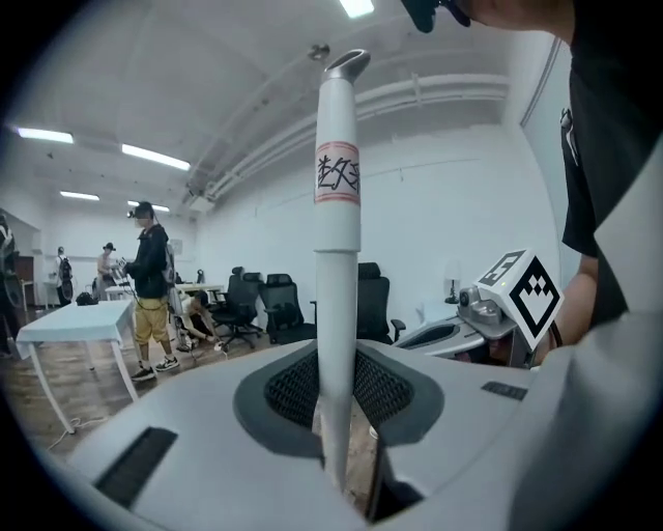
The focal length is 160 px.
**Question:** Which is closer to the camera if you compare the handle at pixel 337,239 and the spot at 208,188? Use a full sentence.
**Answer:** In the comparison between the handle at pixel 337,239 and the spot at 208,188, the closer to the camera is the handle at pixel 337,239.

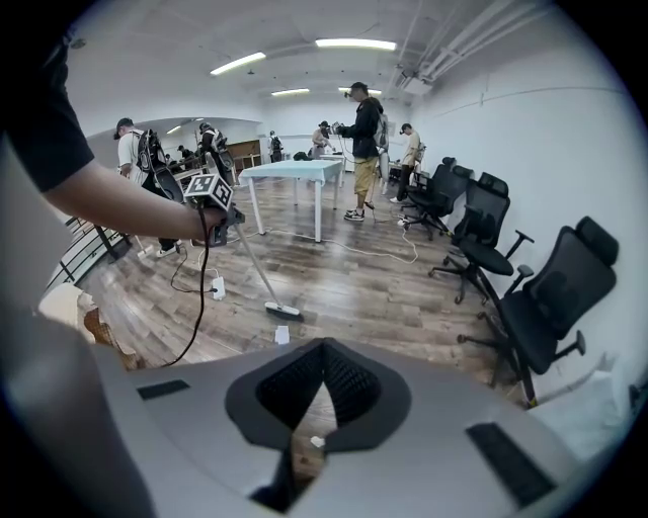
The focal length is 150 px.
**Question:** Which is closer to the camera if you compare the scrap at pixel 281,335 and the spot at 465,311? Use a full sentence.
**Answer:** In the comparison between the scrap at pixel 281,335 and the spot at 465,311, the closer to the camera is the scrap at pixel 281,335.

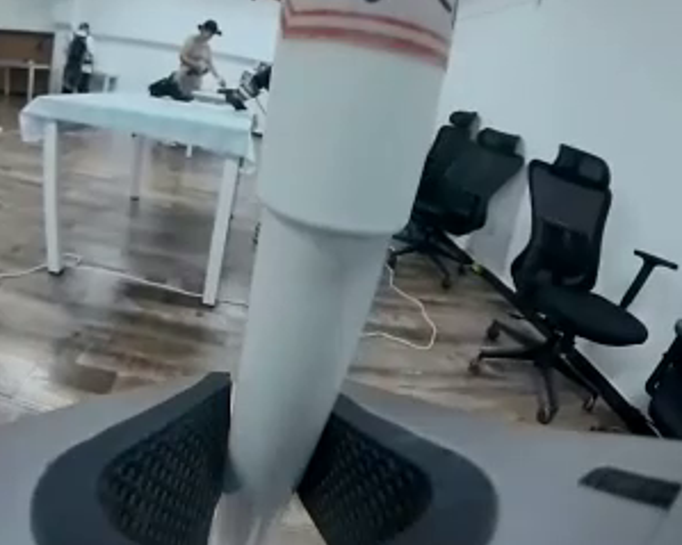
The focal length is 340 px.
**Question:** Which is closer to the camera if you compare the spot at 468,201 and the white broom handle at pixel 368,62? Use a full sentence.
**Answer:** In the comparison between the spot at 468,201 and the white broom handle at pixel 368,62, the closer to the camera is the white broom handle at pixel 368,62.

